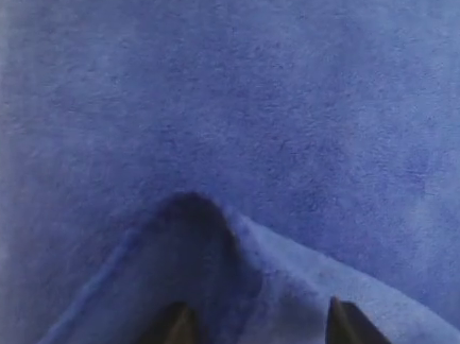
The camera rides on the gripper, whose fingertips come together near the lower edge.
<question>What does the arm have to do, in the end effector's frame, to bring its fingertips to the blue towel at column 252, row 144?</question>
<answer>left 0.2 cm, up 3.7 cm, forward 3.3 cm</answer>
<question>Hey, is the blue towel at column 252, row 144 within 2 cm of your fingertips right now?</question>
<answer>no</answer>
